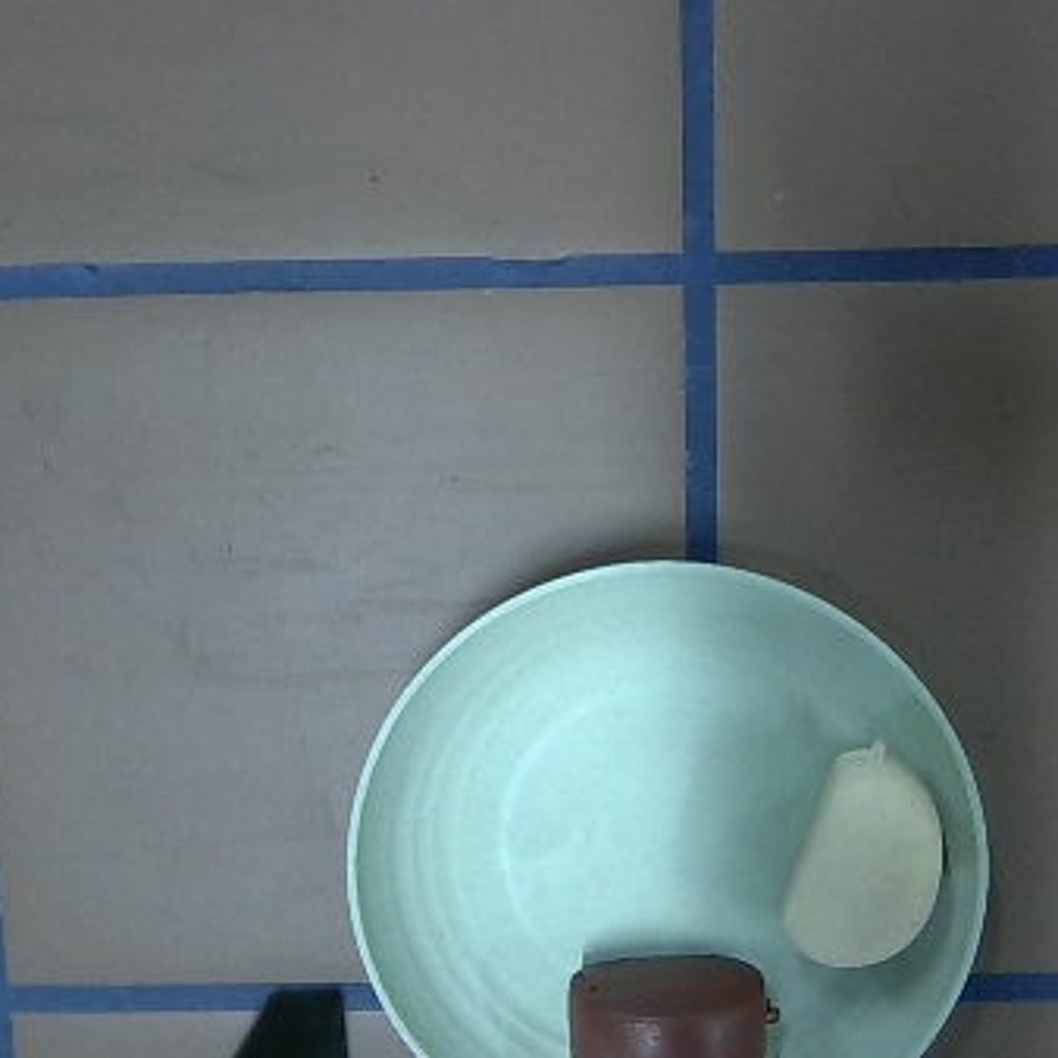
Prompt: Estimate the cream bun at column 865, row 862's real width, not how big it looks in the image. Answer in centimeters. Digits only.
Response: 4.2

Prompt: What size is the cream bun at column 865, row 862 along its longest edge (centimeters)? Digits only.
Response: 6.4

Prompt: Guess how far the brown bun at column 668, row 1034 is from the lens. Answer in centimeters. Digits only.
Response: 43.9

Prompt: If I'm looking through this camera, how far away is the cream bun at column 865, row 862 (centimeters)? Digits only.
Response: 43.4

